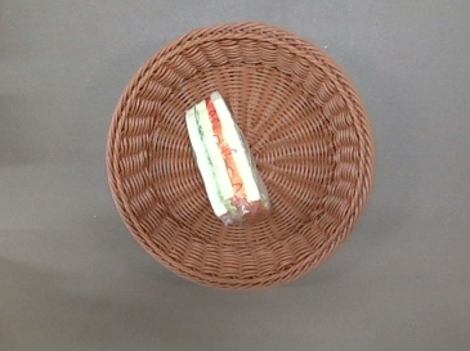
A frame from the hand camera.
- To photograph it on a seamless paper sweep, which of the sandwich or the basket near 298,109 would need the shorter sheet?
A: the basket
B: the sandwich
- B
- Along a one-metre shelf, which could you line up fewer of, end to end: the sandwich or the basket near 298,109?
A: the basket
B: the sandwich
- A
